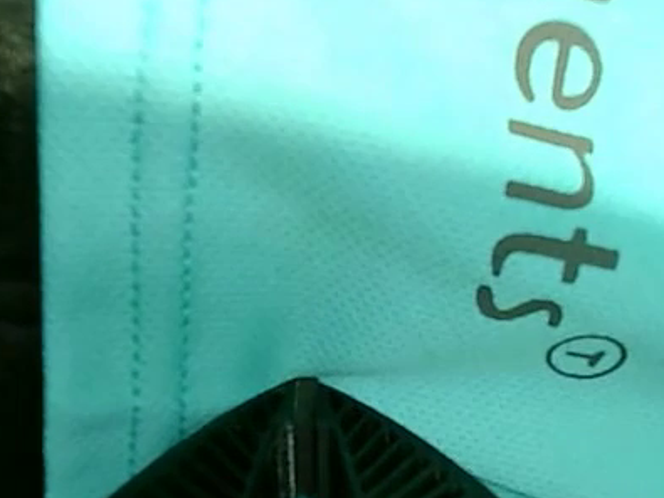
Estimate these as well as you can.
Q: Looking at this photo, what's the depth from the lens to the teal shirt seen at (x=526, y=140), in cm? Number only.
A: 12
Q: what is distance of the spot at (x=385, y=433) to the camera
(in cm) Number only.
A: 11
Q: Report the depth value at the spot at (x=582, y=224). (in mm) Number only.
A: 124
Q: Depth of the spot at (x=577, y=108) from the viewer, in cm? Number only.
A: 12
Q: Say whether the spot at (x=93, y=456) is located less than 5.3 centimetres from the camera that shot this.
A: no
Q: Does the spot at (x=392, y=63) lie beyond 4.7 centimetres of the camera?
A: yes
